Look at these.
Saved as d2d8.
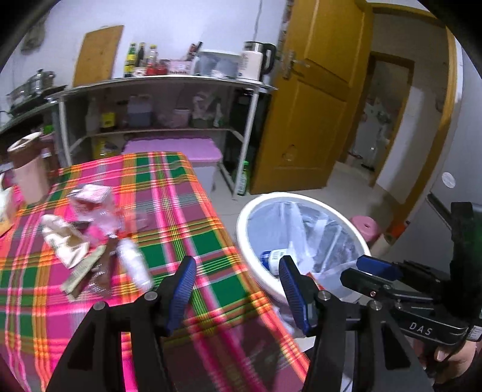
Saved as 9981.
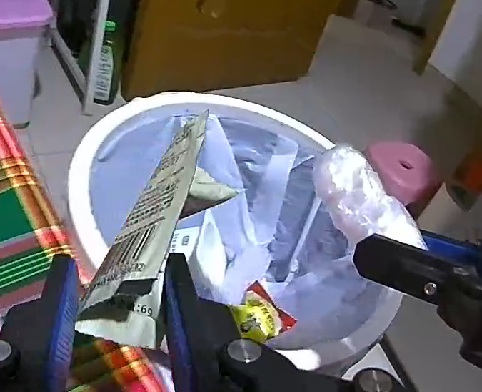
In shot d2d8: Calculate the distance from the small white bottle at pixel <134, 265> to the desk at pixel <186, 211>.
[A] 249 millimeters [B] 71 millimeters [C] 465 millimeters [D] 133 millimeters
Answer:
[D]
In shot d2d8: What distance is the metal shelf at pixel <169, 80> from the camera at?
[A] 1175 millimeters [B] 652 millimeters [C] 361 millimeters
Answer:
[B]
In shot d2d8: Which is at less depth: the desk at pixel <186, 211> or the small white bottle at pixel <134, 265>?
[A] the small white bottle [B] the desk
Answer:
[A]
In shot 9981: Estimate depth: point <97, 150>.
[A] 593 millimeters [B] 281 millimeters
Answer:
[B]
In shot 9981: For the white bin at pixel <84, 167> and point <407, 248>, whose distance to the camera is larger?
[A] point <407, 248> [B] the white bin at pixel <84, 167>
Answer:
[B]
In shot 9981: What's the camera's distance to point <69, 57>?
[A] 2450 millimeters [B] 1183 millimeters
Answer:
[B]
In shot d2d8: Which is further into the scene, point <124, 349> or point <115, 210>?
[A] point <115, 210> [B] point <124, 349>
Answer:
[A]
